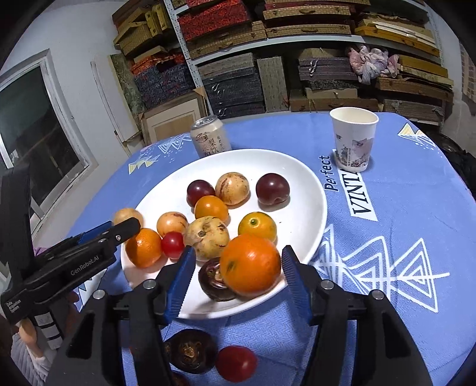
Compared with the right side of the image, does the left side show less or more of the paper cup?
less

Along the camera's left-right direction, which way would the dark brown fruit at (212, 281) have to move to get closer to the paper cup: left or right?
right

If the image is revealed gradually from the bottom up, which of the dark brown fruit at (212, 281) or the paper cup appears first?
the dark brown fruit

